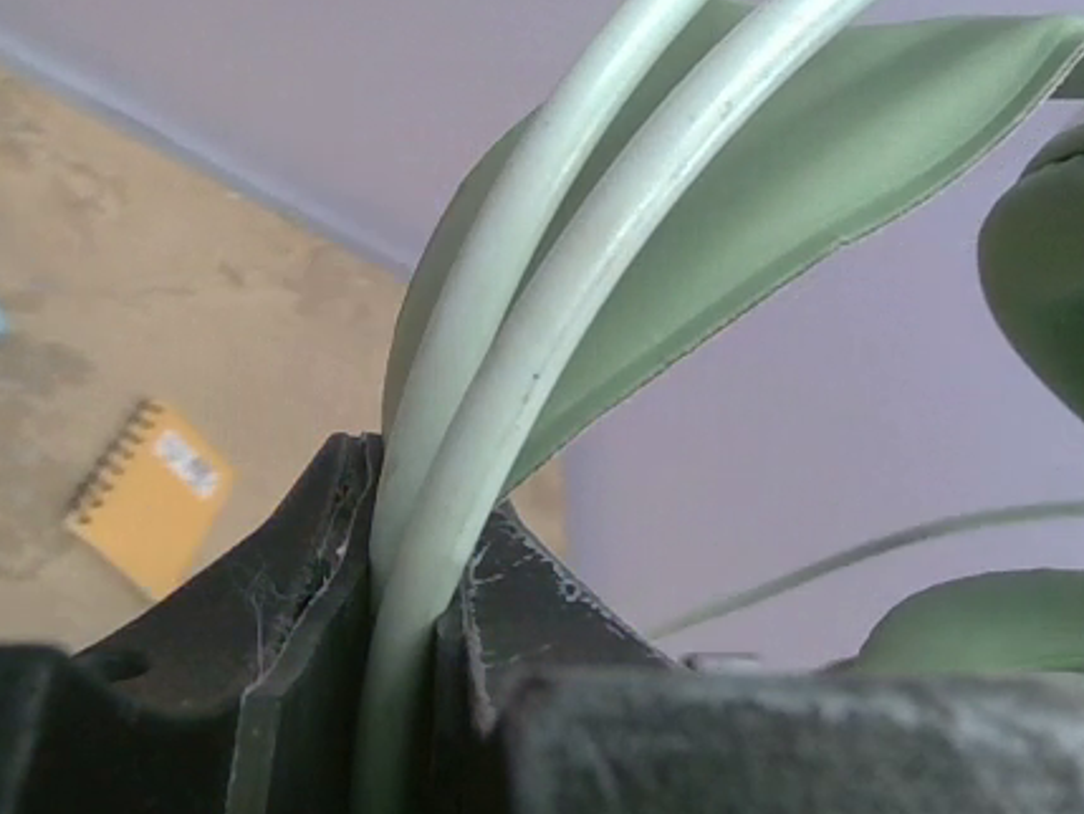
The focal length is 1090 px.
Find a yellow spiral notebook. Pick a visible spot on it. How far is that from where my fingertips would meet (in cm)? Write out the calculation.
Where the fingertips would meet: at (413, 457), depth ≈ 14.8 cm
Yellow spiral notebook: at (152, 491), depth ≈ 67.0 cm
Forward = object depth − fingertip depth = 67.0 − 14.8 = 52.2 cm
Right of the fingertips ≈ -18.9 cm
Down from the fingertips ≈ 11.0 cm
Distance = √(forward² + right² + down²) = √(52.2² + (-18.9)² + 11.0²) = 56.6 cm
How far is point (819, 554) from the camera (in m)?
0.870
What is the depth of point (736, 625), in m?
0.893
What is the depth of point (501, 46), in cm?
75.0
